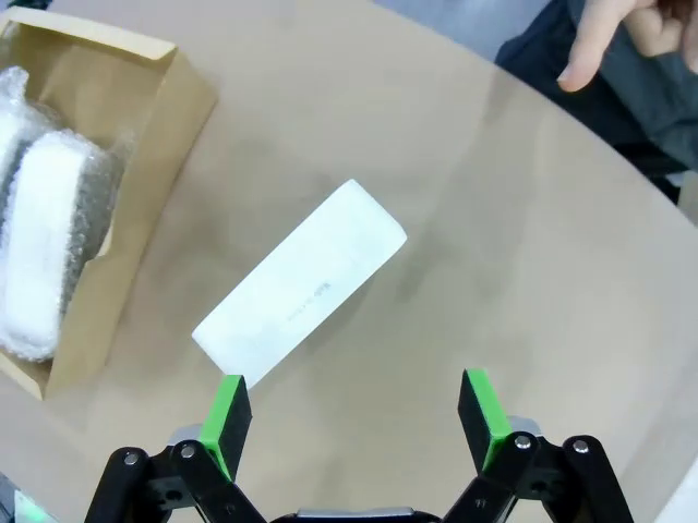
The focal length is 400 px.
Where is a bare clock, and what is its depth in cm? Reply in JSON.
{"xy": [301, 284], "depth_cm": 21.3}
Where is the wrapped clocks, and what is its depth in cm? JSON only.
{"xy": [43, 217], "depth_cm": 19.7}
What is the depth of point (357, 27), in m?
0.272
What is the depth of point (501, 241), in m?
0.286
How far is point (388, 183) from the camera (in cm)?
28.1
